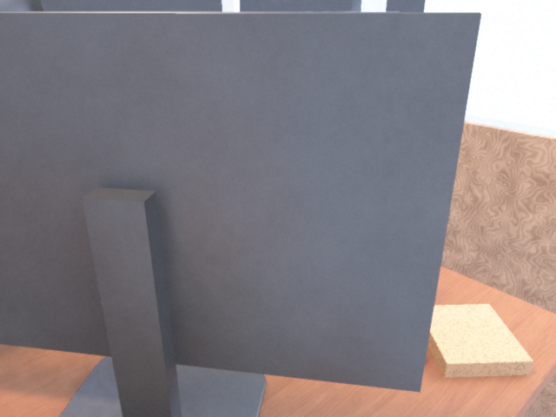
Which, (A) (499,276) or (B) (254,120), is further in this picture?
(A) (499,276)

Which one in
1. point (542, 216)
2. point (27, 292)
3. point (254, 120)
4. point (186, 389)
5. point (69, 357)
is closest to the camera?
point (254, 120)

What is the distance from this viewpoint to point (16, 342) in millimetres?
508

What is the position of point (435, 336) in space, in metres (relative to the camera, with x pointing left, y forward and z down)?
(-0.210, 0.617, 0.171)

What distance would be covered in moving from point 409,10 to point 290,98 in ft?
18.41

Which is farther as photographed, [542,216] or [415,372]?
[542,216]

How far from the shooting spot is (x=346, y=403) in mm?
544

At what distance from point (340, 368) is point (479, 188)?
2.200ft

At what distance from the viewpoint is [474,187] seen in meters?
0.99

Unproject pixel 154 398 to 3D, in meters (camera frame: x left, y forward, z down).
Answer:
(0.126, 0.471, 0.193)

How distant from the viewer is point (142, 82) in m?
0.37

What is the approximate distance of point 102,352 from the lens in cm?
49.3

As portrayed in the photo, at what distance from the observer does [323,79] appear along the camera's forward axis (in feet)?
1.13

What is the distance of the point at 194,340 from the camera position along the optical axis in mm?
467

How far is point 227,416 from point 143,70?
374mm

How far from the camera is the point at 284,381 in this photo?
57.5cm

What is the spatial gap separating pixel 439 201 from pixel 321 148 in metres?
0.10
